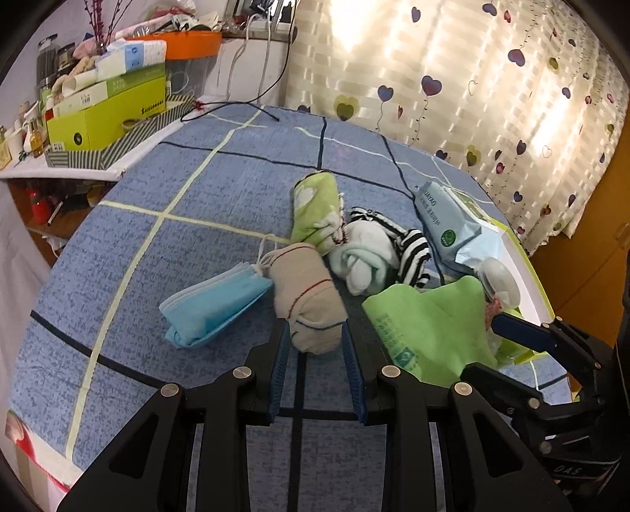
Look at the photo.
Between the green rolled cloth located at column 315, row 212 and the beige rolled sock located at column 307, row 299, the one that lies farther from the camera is the green rolled cloth.
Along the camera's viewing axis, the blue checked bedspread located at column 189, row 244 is 207mm out.
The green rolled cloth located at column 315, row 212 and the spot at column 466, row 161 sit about 774mm from each other.
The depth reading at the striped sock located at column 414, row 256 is 187mm.
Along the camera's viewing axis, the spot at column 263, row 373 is 79mm out.
